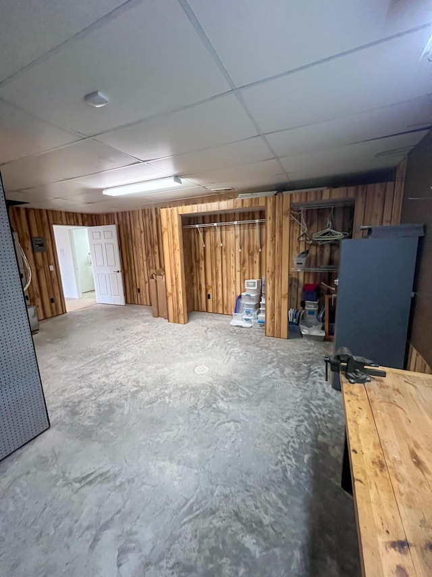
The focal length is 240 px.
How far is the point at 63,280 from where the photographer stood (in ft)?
25.6

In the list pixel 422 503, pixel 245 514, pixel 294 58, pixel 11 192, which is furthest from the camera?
pixel 11 192

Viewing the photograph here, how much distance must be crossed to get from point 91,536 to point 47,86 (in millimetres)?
2498

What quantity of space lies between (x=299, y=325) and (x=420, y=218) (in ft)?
7.52

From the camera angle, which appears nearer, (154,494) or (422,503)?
(422,503)

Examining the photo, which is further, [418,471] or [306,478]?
[306,478]

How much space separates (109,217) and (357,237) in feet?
18.9

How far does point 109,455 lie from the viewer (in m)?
1.90

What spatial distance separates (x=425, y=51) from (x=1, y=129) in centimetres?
264

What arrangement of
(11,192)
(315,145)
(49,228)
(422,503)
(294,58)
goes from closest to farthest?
1. (422,503)
2. (294,58)
3. (315,145)
4. (11,192)
5. (49,228)

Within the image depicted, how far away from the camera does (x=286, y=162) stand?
2.82 m

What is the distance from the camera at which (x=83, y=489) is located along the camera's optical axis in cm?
163

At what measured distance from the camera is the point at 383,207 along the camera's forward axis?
10.3 ft

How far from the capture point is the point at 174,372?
305 cm

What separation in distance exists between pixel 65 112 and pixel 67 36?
68cm

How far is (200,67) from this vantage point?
1245mm

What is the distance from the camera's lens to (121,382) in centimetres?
288

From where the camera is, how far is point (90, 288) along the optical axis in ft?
28.5

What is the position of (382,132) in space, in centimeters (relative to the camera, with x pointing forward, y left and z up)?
(205, -140, 132)

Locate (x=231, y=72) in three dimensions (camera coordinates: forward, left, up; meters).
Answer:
(1.29, -0.08, 1.14)

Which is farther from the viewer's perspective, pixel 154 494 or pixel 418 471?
pixel 154 494

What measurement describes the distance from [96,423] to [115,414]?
0.17 m

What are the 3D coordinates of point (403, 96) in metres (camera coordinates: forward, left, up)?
(1.56, -1.20, 1.22)
